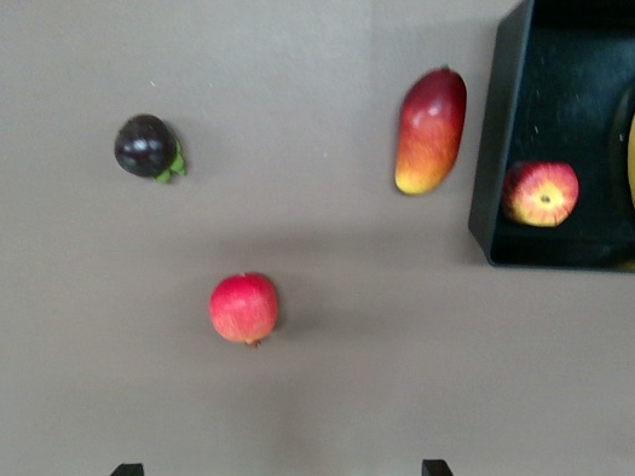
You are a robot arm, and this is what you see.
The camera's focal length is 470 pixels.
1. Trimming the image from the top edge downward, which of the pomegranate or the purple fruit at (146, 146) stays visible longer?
The pomegranate
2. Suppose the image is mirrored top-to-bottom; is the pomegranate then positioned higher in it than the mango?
Yes
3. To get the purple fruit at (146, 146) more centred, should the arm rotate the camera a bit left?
Yes
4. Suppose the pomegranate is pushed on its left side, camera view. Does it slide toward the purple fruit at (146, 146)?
No
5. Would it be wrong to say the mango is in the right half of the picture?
No
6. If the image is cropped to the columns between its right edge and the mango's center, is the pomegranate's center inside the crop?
No
